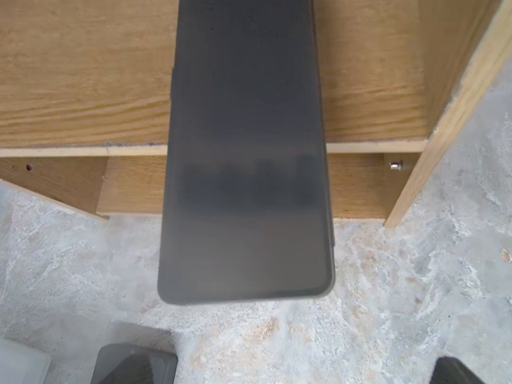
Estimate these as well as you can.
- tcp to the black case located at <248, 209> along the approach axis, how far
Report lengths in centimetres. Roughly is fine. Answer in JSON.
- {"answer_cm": 5}
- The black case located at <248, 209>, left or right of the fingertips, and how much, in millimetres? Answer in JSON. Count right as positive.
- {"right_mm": -19}
